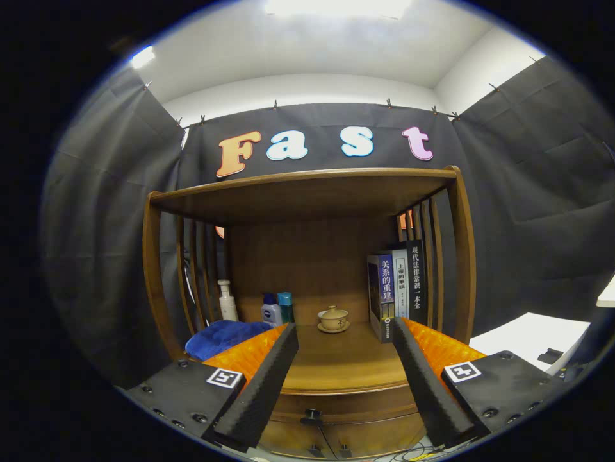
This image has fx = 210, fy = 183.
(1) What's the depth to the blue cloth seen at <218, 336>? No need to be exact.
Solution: 0.41 meters.
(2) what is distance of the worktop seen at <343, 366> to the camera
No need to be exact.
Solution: 0.35 meters.
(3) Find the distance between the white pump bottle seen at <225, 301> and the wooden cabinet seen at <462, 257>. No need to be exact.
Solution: 0.61 meters.
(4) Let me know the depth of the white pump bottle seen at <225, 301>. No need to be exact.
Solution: 0.56 meters.
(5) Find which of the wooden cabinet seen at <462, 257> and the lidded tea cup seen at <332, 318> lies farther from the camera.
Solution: The lidded tea cup.
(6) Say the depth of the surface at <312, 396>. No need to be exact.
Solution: 0.25 meters.
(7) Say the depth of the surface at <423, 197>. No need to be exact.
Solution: 0.43 meters.
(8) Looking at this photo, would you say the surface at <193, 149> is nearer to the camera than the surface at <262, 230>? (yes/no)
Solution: No.
